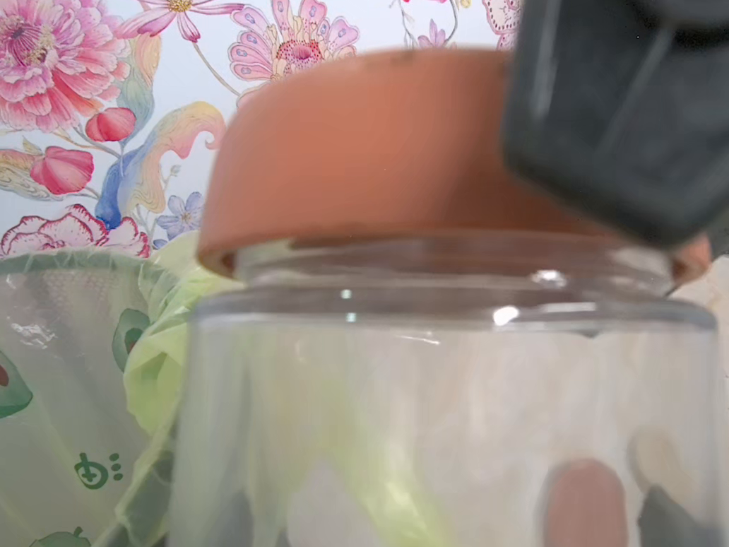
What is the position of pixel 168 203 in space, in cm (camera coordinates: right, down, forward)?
(-18.8, -6.7, 51.8)

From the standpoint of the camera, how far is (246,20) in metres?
0.485

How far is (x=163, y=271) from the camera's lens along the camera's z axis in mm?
228

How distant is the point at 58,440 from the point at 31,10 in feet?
1.043

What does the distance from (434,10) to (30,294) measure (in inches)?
20.14

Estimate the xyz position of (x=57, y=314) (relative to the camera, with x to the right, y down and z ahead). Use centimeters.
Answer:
(-14.8, 1.8, 27.0)

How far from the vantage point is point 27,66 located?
16.80 inches

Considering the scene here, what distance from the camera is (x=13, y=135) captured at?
44.1 cm

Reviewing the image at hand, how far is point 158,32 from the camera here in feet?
1.502

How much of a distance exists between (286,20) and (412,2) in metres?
0.161

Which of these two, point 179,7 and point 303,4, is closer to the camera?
point 179,7

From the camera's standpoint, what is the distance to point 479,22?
0.620 metres

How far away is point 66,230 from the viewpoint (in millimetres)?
486

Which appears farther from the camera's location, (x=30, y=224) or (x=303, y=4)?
(x=303, y=4)

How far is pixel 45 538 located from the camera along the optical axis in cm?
30.2

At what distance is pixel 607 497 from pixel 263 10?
0.526 metres

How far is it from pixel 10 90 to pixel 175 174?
13.0 centimetres

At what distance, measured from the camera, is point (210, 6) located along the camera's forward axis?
0.468 m

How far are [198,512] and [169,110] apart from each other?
472 mm

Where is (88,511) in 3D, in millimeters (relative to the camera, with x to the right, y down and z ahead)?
(-143, 119, 294)
